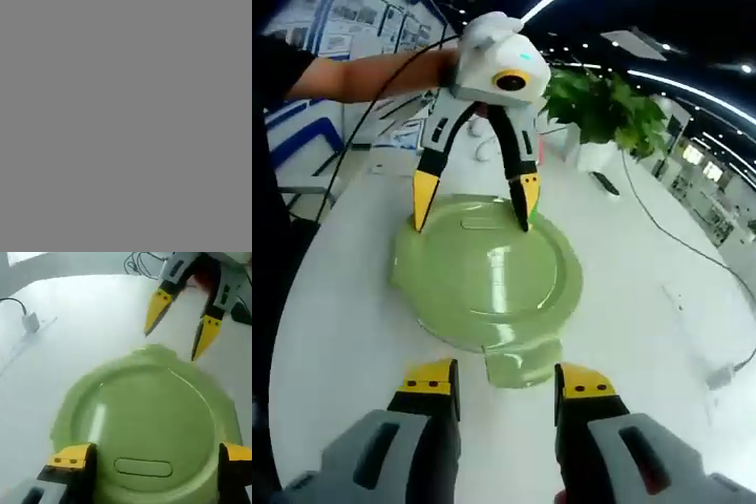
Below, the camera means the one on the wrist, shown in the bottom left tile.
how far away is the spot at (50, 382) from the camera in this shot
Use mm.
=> 276 mm
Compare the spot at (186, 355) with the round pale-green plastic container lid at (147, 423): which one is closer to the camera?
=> the round pale-green plastic container lid at (147, 423)
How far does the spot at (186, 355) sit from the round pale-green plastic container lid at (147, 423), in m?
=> 0.206 m
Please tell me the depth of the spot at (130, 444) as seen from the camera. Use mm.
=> 128 mm
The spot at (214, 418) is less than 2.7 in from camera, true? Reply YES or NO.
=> NO
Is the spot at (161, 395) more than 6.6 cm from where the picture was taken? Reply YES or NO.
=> YES
